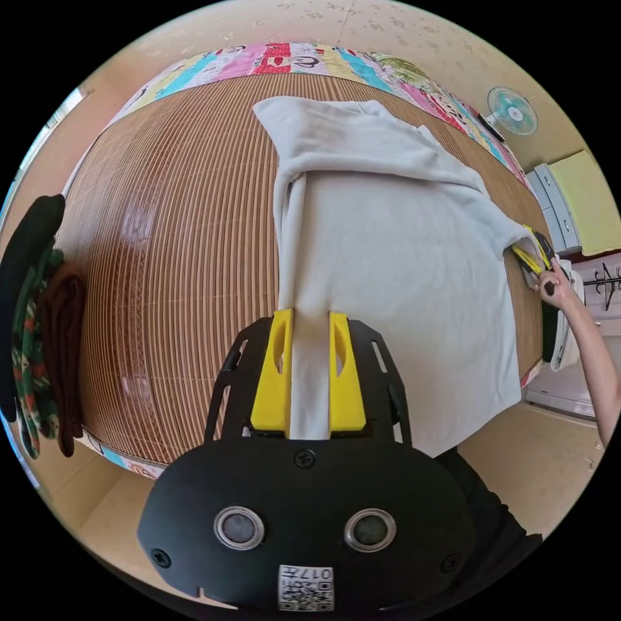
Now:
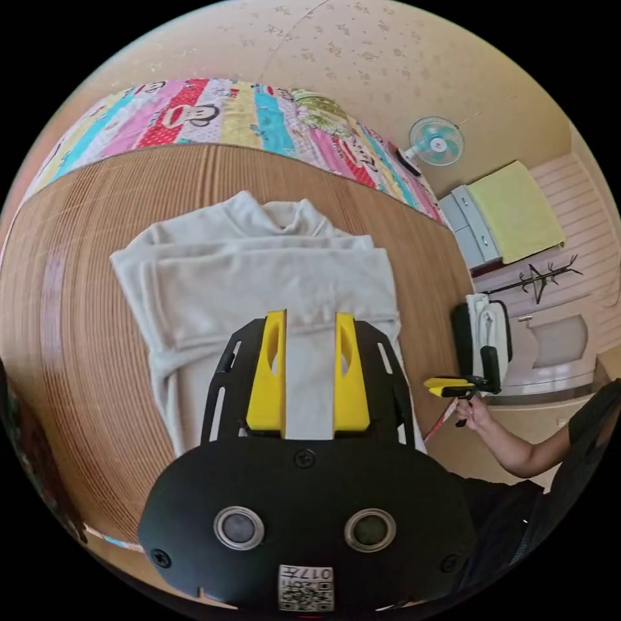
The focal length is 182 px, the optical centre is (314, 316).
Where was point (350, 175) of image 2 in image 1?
[444, 119]
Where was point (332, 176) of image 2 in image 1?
[430, 116]
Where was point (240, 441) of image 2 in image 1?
on the gripper
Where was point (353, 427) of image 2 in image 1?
on the gripper
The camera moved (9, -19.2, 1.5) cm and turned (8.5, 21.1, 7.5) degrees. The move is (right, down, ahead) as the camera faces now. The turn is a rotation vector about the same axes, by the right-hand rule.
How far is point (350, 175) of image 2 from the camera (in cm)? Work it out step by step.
Match in image 1: (444, 119)
Lens distortion: too large to triangulate
Depth ~ 50.1 cm
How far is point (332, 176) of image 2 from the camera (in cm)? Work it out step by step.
Match in image 1: (430, 116)
Lens distortion: too large to triangulate
Depth ~ 44.5 cm
